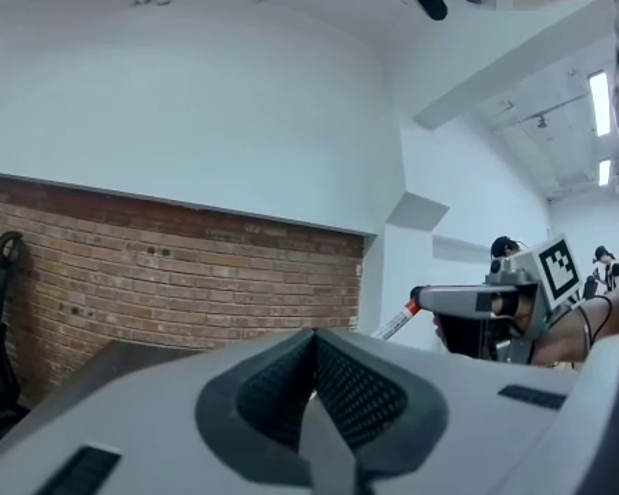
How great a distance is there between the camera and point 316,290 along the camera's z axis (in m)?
1.14

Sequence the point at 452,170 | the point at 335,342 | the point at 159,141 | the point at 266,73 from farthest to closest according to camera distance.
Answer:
the point at 452,170
the point at 266,73
the point at 159,141
the point at 335,342

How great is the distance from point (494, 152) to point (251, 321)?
3245 mm

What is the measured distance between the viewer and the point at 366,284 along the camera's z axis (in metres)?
1.20

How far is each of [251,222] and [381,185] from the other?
744 millimetres

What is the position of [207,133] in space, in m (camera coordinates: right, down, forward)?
(-0.477, -0.523, 0.820)

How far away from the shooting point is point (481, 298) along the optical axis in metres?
0.18

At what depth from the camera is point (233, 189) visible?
862 millimetres

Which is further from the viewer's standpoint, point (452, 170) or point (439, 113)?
point (452, 170)

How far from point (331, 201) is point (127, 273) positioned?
1.05 metres

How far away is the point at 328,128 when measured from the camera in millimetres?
1061

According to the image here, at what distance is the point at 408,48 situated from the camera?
3.276 feet

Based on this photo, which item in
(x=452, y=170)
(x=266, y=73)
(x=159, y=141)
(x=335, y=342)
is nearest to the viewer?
(x=335, y=342)

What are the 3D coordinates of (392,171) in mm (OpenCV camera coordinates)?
(456, -410, 1044)

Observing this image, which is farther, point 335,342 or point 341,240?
point 341,240

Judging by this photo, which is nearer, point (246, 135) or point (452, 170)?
point (246, 135)

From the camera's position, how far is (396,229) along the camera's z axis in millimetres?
1120

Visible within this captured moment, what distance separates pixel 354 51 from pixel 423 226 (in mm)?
1454

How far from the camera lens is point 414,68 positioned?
984 mm

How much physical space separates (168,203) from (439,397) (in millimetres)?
1108

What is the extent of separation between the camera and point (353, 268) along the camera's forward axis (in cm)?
123.3

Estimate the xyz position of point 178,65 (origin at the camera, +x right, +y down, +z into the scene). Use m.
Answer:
(-0.707, -0.949, 0.751)

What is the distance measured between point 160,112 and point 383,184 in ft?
4.00
